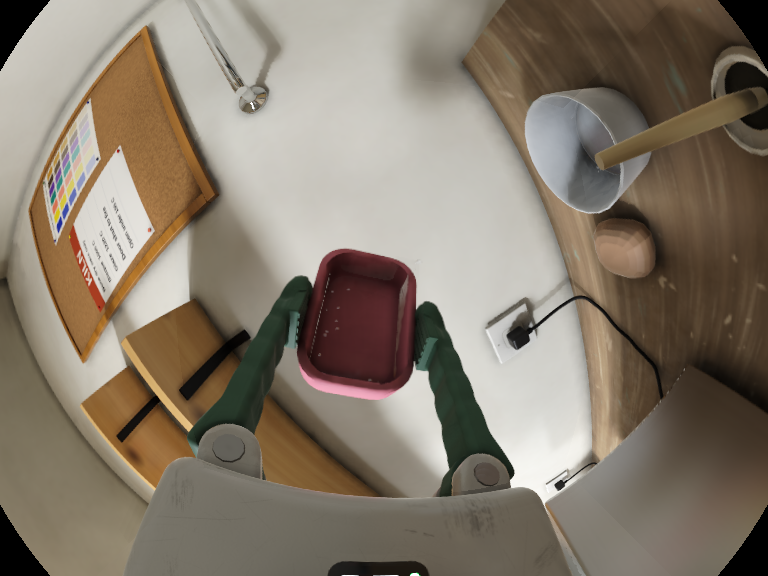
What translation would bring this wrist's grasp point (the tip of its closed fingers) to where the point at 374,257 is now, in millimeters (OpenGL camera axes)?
(8, 38, -17)

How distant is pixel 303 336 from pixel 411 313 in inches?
2.78

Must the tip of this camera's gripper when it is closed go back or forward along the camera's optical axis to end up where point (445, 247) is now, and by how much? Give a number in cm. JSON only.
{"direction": "forward", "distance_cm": 20.2}

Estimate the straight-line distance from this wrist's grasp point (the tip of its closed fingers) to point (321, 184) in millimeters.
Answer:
242

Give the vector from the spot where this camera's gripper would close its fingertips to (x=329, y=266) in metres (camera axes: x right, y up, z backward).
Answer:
(-0.024, 0.032, -0.011)

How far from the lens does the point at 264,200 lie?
0.34 m

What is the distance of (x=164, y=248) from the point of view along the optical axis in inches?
13.13

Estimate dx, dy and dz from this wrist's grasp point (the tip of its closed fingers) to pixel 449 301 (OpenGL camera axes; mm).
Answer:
(115, -5, -223)

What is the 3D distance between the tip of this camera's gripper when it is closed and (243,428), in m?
0.12

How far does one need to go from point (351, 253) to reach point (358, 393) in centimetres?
9.7

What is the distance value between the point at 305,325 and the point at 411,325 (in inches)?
2.61

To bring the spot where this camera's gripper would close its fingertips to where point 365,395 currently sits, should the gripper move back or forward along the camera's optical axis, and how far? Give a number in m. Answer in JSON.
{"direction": "back", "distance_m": 0.026}

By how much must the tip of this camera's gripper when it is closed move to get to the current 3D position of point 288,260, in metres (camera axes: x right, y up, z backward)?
(-0.123, 0.056, -0.189)

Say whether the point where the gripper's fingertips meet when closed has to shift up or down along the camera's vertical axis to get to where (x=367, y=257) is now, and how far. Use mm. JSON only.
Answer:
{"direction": "up", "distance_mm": 38}

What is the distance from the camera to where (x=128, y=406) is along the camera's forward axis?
326mm

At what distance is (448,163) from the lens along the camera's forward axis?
1.143 feet

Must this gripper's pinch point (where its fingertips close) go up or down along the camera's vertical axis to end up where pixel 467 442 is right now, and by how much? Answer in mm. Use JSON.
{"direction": "down", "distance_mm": 40}

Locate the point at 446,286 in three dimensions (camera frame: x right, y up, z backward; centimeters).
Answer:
(9.4, 0.2, -39.2)

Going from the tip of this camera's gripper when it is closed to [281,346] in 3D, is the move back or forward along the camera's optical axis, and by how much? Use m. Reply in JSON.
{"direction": "back", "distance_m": 0.055}

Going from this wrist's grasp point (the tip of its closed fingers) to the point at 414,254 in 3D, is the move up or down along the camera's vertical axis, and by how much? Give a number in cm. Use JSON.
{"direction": "up", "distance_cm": 6.4}
